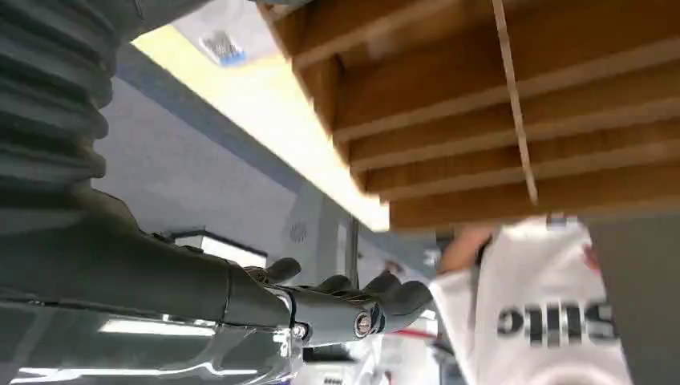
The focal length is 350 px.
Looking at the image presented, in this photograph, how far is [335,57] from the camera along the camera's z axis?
0.218 meters

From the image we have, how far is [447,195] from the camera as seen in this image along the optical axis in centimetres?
23.7
